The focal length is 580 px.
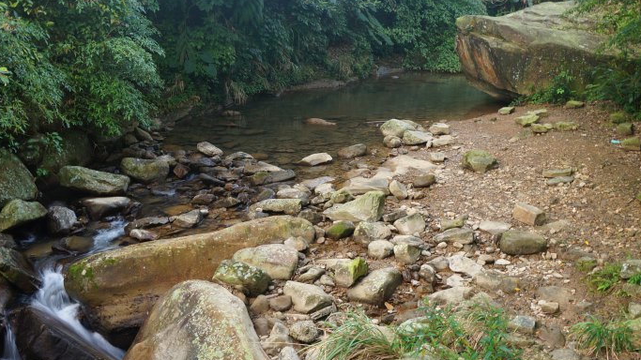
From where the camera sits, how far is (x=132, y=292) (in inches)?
197

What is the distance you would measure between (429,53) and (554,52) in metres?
9.93

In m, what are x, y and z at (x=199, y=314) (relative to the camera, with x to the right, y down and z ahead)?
(-0.84, 0.93, 3.93)

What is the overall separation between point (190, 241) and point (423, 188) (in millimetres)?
3018

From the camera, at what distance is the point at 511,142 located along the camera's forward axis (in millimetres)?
8415

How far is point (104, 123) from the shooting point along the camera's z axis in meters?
8.12

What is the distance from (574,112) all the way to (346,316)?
6413mm

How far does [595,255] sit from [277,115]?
8.55 meters

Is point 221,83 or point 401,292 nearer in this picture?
point 401,292

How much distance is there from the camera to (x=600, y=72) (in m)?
9.49

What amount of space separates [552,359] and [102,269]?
365 centimetres

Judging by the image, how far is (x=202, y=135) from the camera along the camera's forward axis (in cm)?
1067

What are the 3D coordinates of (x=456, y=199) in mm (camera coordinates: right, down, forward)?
(1510, 213, 6580)

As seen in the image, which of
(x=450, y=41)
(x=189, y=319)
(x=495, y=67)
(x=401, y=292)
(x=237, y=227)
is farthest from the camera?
(x=450, y=41)

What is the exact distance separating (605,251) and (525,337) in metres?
1.44

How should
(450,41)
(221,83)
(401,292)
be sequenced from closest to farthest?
1. (401,292)
2. (221,83)
3. (450,41)

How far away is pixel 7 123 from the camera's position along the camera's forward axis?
20.0 feet

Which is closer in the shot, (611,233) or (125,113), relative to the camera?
(611,233)

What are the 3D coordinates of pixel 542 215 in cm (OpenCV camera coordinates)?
(209, 33, 561)

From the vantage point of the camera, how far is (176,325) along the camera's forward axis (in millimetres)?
3957

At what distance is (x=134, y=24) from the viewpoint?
350 inches

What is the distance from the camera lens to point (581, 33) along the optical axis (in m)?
10.4

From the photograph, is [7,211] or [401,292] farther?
[7,211]
